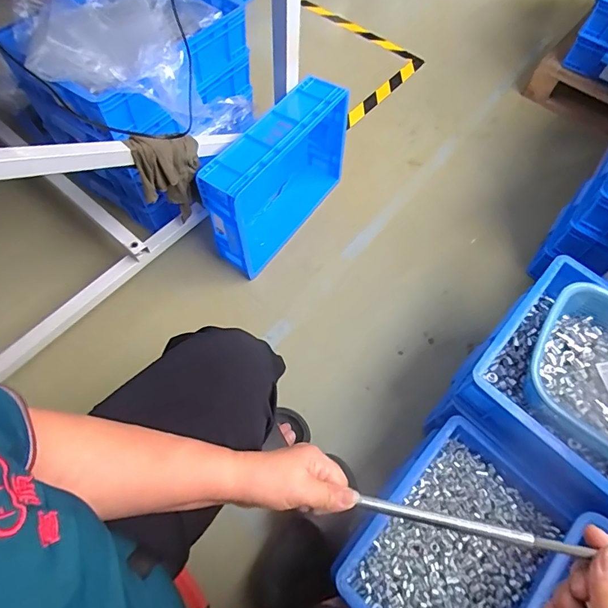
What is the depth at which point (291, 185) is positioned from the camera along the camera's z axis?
1.15m

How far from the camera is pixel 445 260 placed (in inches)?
43.28

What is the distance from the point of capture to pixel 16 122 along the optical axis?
46.62 inches

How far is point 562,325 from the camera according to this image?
728 mm

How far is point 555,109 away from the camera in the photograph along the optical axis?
137.0 cm

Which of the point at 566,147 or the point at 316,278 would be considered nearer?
the point at 316,278

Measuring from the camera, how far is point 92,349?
0.91m

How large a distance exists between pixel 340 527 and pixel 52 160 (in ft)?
2.40

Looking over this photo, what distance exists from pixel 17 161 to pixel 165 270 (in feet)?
1.50

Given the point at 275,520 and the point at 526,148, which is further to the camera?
the point at 526,148

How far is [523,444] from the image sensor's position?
26.46 inches

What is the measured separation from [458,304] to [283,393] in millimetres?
481

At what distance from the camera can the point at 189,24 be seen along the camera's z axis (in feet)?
2.90

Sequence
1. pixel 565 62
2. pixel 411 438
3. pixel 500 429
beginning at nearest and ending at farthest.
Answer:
pixel 500 429, pixel 411 438, pixel 565 62

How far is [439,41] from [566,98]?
1.641ft

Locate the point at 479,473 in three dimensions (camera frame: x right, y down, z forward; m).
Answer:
(0.278, 0.263, 0.709)

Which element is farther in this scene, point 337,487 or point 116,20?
point 116,20

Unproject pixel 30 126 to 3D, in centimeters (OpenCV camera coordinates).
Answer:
(-76.8, -50.3, 118.0)

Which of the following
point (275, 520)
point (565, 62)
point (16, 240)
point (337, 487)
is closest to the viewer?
point (337, 487)

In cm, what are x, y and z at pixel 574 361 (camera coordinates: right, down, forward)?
(43.6, 8.9, 69.9)

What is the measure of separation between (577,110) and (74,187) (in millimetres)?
1534

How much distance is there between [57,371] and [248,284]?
1.413ft

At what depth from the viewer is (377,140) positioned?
1.27 meters
